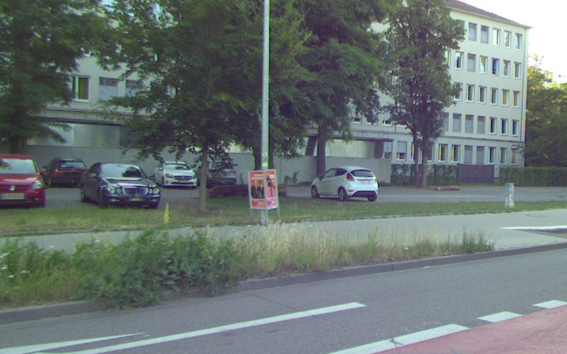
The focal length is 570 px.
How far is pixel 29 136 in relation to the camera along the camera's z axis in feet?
112

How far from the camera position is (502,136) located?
2428 inches

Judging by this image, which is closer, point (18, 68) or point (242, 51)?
point (242, 51)

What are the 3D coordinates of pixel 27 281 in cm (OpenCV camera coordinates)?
(-284, 114, 706)

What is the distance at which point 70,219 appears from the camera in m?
14.1

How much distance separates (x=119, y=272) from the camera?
6914 mm

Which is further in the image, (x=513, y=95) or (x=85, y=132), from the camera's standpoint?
(x=513, y=95)

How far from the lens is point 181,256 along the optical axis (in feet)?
24.9

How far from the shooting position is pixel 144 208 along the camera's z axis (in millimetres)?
18115

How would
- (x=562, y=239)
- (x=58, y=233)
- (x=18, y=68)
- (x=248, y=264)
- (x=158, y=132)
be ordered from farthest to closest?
(x=18, y=68) > (x=158, y=132) > (x=562, y=239) > (x=58, y=233) > (x=248, y=264)

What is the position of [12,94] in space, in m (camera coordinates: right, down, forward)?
(-13.39, -4.02, 31.54)

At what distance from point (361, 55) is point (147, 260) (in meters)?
15.7

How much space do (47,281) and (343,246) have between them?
4427 millimetres

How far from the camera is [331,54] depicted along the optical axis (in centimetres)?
2144

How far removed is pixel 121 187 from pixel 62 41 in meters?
13.9

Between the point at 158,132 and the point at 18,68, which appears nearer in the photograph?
the point at 158,132

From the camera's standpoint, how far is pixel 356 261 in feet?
29.7

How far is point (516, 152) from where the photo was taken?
63.2 meters

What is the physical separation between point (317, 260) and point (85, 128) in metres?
29.5

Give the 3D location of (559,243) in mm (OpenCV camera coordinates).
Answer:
(6005, 1408, 11781)

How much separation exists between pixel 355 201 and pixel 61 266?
1664 cm

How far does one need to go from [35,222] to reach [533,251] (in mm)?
9980

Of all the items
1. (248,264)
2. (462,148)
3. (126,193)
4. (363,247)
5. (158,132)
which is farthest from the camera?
(462,148)
